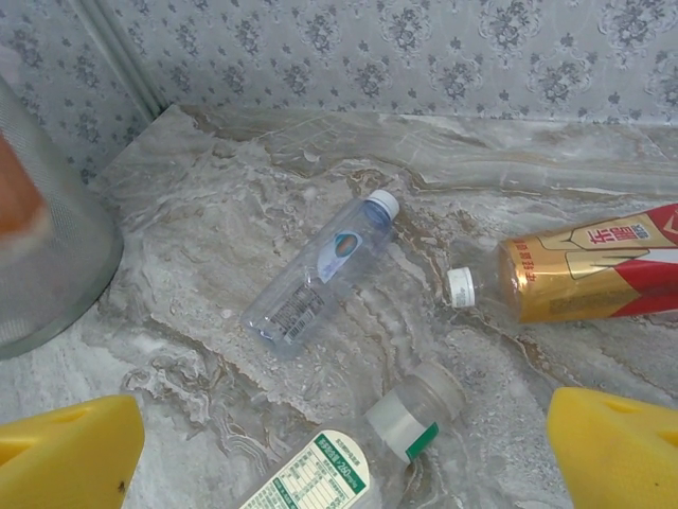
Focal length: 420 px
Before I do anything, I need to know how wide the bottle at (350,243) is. Somewhere near 5.4 centimeters.
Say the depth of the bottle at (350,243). Roughly 36.5 centimeters from the viewpoint.
